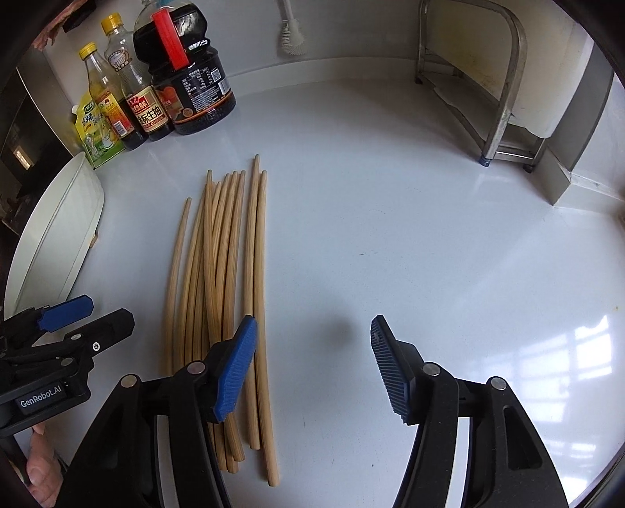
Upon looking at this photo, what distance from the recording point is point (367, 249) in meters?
0.157

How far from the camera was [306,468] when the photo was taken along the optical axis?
10.1cm

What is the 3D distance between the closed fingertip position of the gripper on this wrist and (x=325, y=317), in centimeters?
1.4

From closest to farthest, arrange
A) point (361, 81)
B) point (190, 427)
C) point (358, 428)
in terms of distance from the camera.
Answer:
point (190, 427) < point (358, 428) < point (361, 81)

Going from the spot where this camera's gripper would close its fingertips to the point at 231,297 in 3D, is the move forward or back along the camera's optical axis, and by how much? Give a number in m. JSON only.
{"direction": "forward", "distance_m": 0.021}

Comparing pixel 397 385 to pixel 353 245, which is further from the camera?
pixel 353 245

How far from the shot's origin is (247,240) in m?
0.168

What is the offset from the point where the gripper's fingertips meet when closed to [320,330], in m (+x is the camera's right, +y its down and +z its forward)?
(0.003, 0.001, 0.009)

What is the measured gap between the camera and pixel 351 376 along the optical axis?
0.405ft

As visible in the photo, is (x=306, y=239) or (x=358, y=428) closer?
(x=358, y=428)

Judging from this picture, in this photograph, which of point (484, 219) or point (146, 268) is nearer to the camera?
point (484, 219)

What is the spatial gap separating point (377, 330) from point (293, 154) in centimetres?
17.7

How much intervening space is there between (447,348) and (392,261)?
6.6 cm

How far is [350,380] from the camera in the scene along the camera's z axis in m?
0.123

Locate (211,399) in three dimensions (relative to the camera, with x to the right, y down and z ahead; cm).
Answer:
(-3.4, 4.4, 6.5)

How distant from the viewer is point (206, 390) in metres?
0.069

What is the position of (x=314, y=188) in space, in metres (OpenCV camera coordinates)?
(0.000, -0.063, 0.187)

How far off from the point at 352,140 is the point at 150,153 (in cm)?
30.3

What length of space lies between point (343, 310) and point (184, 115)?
31.6 cm

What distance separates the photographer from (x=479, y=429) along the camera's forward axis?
0.051 meters

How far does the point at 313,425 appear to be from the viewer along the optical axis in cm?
11.3

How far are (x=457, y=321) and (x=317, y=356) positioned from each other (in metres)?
0.089

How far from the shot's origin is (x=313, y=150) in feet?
0.688

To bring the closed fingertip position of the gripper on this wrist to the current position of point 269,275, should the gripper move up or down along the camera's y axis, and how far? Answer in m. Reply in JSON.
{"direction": "up", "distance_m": 0.030}

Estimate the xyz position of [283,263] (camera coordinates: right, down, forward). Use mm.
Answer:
(-20, -2, 160)

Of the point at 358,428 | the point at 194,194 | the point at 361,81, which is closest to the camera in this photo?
the point at 358,428

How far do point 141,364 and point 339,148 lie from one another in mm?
254
